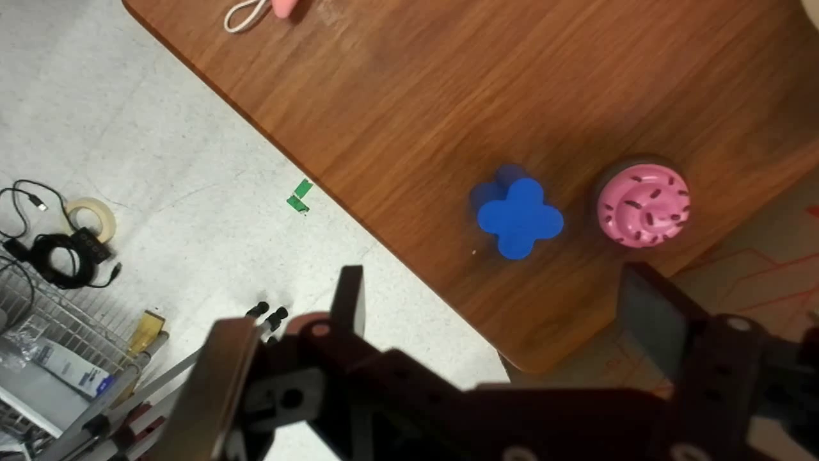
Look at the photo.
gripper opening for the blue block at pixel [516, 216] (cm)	3
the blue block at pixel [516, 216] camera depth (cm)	23
